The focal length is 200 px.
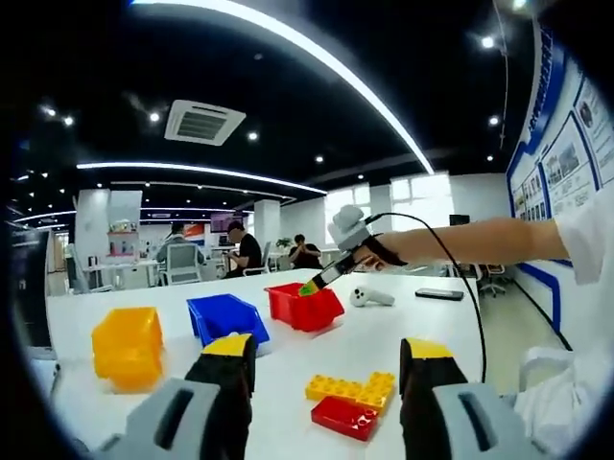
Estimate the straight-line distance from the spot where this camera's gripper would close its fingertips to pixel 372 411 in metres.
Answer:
0.13

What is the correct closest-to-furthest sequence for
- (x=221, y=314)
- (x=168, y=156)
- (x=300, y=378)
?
(x=300, y=378) → (x=221, y=314) → (x=168, y=156)

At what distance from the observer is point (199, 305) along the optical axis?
371mm

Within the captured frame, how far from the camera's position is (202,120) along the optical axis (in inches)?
68.15

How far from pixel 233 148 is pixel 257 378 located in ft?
12.27

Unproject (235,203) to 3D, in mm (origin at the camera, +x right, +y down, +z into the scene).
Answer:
(-2723, -1368, 5970)

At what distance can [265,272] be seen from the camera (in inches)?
96.78

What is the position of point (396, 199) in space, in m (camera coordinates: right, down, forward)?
(1.881, -1.160, 4.705)

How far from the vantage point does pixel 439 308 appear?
47.5 cm

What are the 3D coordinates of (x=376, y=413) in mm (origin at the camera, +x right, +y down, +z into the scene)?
(56, 170, 148)

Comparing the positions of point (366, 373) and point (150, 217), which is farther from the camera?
point (150, 217)

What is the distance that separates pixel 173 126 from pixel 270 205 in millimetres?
4350

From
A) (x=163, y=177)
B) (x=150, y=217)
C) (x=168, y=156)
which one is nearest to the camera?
(x=168, y=156)

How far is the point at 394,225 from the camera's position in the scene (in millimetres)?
4649

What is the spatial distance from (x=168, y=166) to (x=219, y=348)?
426.1 cm

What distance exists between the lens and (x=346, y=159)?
13.425 ft

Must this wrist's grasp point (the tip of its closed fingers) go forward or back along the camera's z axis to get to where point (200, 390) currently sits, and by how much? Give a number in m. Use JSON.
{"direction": "back", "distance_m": 0.078}

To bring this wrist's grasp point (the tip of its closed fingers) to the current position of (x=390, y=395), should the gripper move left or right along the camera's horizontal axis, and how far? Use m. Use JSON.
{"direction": "right", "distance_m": 0.090}

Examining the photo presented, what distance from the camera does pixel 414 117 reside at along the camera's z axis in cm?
234.7

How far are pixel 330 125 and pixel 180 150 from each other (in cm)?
262.8

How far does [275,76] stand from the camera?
1.59 metres

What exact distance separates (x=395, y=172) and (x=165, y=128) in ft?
15.83

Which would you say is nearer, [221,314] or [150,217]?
[221,314]

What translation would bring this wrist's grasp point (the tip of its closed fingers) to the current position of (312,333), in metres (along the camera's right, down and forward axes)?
(-0.016, 0.133, 0.273)

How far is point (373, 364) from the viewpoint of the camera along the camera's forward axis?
270mm

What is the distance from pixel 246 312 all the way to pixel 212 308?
3.90 inches

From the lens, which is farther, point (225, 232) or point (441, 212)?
point (441, 212)
